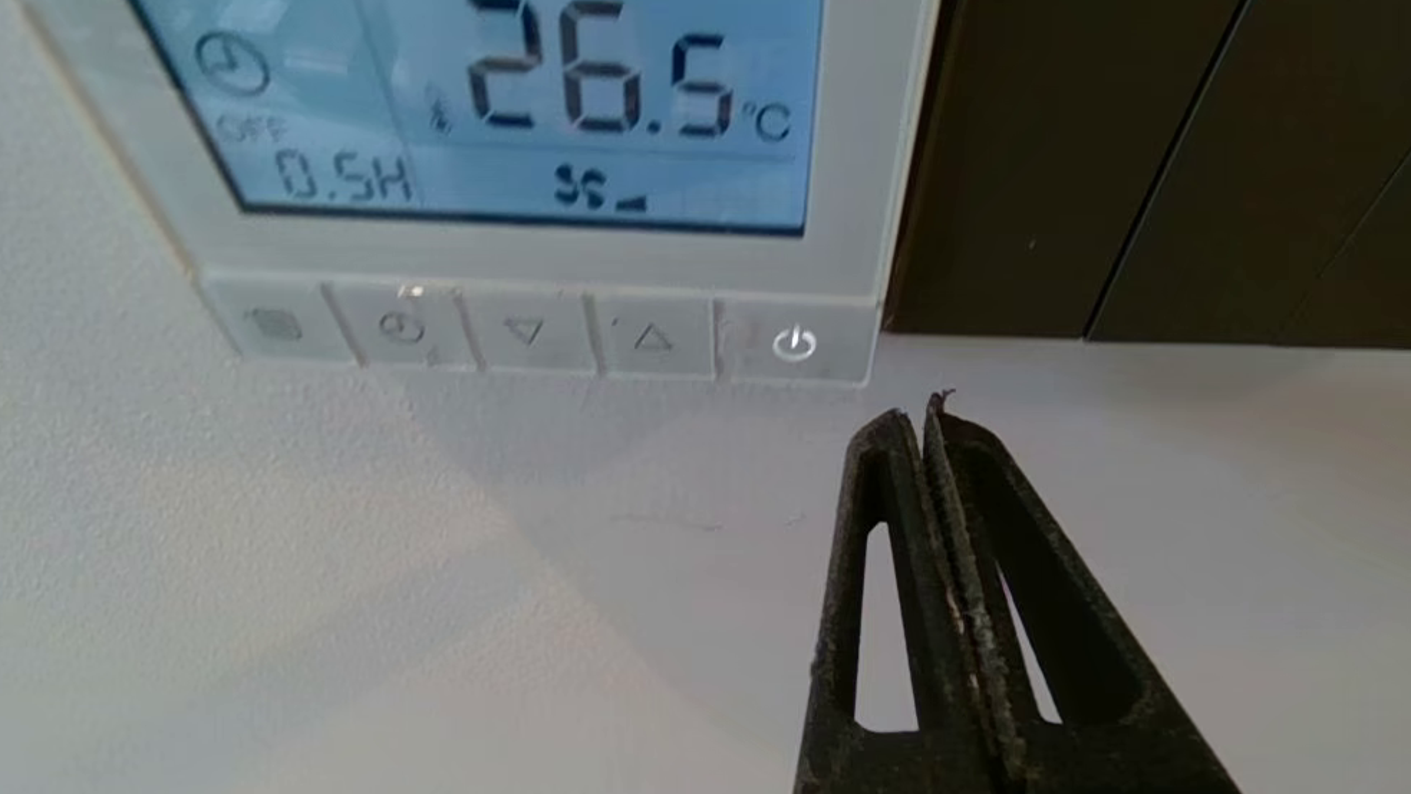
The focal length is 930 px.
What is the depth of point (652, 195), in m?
0.103
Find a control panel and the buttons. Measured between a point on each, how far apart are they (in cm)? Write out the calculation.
Control panel: at (870, 266), depth: about 10.9 cm
Buttons: at (793, 343), depth: about 11.9 cm
Offset across the image: about 1.2 cm
Depth offset = 11.9 - 10.9 = 1.0 cm
Total distance = sqrt(offset across the image^2 + depth offset^2) = sqrt(1.2^2 + 1.0^2) = 1.6 cm
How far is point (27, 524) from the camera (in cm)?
18.1
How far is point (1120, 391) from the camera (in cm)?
15.3
